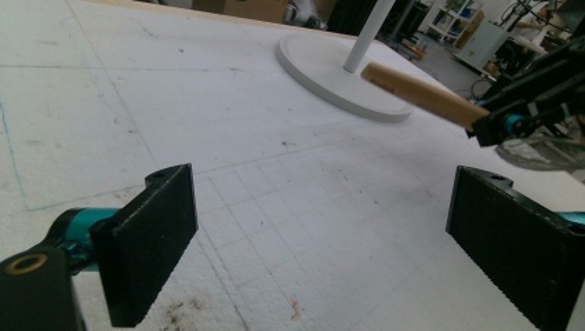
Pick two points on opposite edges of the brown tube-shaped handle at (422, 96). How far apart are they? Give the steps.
Physical span ≈ 1.9 cm
Edge pixels: (418, 106), (429, 84)
Apparent span = √((429 - 418)² + (106 - 84)²) = 25 px
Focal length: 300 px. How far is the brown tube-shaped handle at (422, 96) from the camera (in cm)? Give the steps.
Depth = focal length · physical span / apparent span = 300 · 1.9 / 25 = 22.8 cm
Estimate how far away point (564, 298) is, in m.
0.059
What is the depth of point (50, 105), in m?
0.191
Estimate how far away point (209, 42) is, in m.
0.348
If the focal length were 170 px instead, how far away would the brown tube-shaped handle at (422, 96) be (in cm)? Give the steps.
Depth = focal length · physical span / apparent span = 170 · 1.9 / 25 = 12.9 cm
